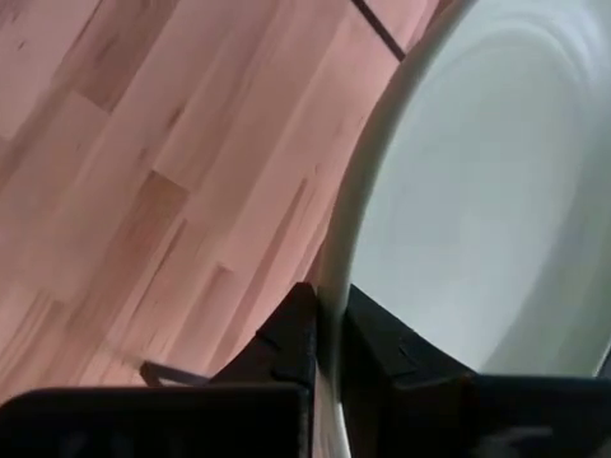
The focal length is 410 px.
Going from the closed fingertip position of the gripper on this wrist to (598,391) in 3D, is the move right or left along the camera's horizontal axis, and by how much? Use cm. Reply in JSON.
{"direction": "right", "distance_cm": 2.1}

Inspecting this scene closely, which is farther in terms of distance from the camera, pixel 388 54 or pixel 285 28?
pixel 388 54

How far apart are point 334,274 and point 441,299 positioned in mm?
74

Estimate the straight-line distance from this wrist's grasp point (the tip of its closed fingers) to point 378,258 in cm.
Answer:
2.4

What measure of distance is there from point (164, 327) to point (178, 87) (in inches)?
7.86

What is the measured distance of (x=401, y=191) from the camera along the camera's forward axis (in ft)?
0.396

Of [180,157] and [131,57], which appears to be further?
[180,157]

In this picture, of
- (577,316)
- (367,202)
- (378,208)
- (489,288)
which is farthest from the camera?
(577,316)

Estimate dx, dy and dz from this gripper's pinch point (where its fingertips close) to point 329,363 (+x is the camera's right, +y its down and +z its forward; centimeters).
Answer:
(0.0, 1.1, -1.9)

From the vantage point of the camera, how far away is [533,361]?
0.190 metres

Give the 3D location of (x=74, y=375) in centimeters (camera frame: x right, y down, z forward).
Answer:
(-17.9, 11.4, 30.8)

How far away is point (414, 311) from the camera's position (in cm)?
14.0

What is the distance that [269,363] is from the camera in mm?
64

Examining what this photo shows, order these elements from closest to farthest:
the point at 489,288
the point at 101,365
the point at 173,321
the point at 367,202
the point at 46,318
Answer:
the point at 367,202 → the point at 489,288 → the point at 46,318 → the point at 101,365 → the point at 173,321

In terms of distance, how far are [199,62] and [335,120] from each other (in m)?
0.153

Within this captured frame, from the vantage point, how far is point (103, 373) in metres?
0.322

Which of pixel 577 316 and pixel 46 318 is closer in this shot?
pixel 577 316

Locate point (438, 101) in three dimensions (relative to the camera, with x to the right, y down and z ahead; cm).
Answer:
(3.7, -3.6, 11.8)

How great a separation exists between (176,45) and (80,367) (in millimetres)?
260

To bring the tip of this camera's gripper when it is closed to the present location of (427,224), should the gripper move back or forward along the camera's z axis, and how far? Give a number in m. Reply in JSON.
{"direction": "forward", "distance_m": 0.023}

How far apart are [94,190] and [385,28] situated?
34.0 centimetres

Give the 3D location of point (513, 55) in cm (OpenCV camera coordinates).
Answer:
(6.5, -5.4, 13.1)

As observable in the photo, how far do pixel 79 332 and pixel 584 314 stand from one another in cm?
32.4

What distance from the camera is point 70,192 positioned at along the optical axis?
286 mm

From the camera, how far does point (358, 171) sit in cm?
9.0

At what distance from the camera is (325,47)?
0.403m

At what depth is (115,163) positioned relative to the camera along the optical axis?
30.1cm
